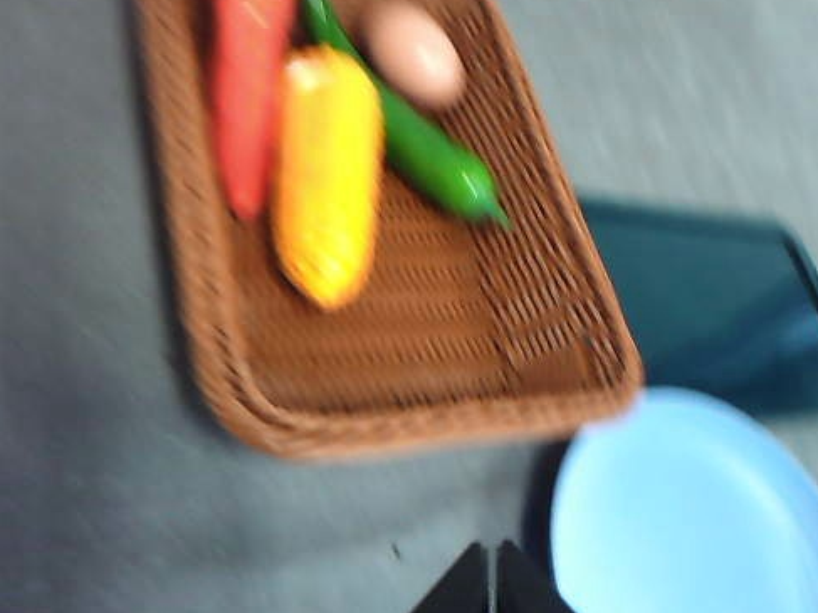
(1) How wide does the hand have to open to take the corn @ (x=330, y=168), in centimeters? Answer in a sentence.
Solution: The estimated width of the corn @ (x=330, y=168) is 4.5 cm.
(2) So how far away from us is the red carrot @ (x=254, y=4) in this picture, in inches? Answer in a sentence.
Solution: Looking through the camera, the red carrot @ (x=254, y=4) is about 13.9 in away.
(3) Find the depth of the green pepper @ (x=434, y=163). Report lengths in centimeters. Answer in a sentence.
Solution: The distance between the lens and the green pepper @ (x=434, y=163) is 39.1 cm.
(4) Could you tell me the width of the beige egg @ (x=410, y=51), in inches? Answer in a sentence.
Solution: A grasp on the beige egg @ (x=410, y=51) requires a jaw opening of about 1.7 in.
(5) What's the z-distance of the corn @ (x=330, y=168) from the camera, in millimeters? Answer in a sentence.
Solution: Measured from the camera, the corn @ (x=330, y=168) is 330 mm away.
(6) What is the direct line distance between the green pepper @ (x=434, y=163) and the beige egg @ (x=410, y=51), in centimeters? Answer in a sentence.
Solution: The 3D distance between the green pepper @ (x=434, y=163) and the beige egg @ (x=410, y=51) comes to 7.3 cm.
